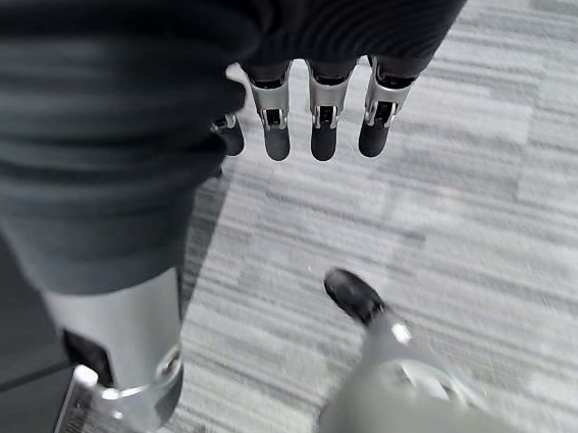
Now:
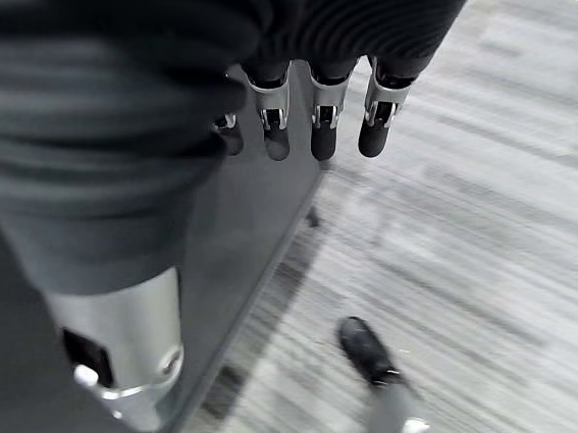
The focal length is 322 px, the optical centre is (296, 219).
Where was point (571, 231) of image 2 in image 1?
[428, 136]
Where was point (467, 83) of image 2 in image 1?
hidden
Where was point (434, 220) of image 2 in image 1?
hidden
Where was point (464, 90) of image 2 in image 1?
hidden
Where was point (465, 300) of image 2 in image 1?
[348, 215]
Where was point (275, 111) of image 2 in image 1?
on the gripper
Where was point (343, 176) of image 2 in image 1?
hidden
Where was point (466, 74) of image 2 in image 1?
hidden
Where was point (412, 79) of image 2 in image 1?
on the gripper
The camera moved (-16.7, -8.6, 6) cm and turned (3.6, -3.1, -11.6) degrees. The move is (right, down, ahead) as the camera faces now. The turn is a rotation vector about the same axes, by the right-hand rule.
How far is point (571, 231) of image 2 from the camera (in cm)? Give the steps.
Same point in image 1: (428, 136)
Lens distortion: small
Corrected for the turn = (428, 136) rotated by (-3.6, 3.1, 11.6) degrees = (459, 186)
Shift in x = 459 − 571 = -112 px
Pixels from centre = 459 − 296 = 163 px
Depth = (focal length × move right − pixels from centre × move ahead) ÷ shift = (322 × (-16.7) − 163 × 6) ÷ (-112) = (-5377.4 − 978) ÷ (-112) = -6355.4 ÷ (-112) = 56.7 cm
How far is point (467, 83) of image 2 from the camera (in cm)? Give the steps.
Same point in image 1: hidden, so can't triangulate
Estimated depth ≈ 70.0 cm
